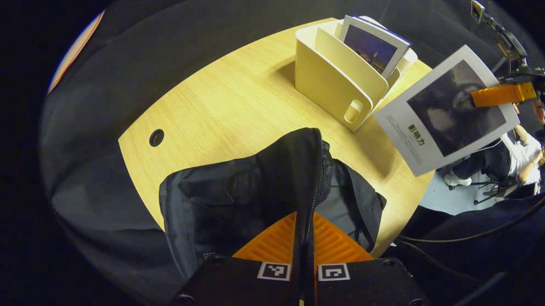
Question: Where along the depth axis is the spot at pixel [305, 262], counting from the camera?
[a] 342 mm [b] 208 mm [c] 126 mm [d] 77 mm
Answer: [d]

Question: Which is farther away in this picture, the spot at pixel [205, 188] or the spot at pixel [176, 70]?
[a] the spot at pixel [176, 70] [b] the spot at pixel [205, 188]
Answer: [a]

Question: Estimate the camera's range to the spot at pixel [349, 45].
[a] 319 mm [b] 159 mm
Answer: [a]

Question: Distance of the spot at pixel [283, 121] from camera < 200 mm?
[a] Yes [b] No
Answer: [b]

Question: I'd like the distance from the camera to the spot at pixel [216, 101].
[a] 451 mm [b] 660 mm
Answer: [a]

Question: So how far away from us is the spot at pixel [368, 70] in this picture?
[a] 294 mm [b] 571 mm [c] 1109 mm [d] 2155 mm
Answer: [a]

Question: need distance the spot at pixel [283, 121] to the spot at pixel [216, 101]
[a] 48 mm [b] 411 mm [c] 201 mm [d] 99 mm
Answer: [c]

